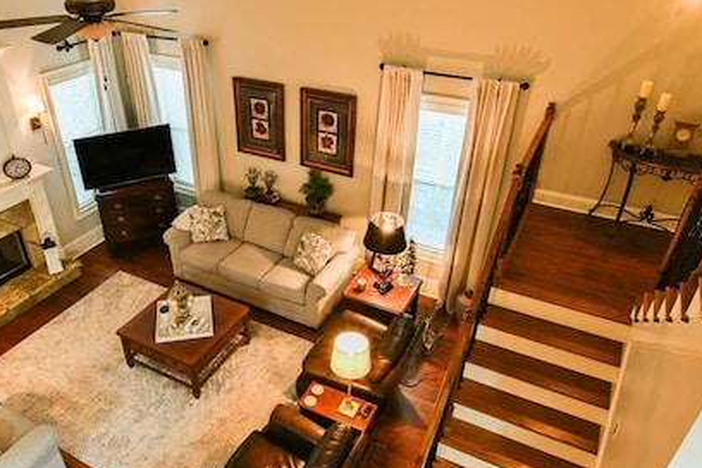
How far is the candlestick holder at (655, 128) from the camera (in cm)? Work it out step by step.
Edges: (658, 110), (647, 154)
Physical size ≈ 36.0 cm
Size in the image = √((658 − 647)² + (154 − 110)²) = 45 px
Focal length ≈ 540 px
Distance = focal length × physical size ÷ size in the image = 540 × 36.0 ÷ 45 = 432.0 cm
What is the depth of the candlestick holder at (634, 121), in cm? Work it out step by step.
Edges: (642, 97), (627, 141)
Physical size ≈ 35.8 cm
Size in the image = √((642 − 627)² + (141 − 97)²) = 46 px
Distance = focal length × physical size ÷ size in the image = 540 × 35.8 ÷ 46 = 420.3 cm
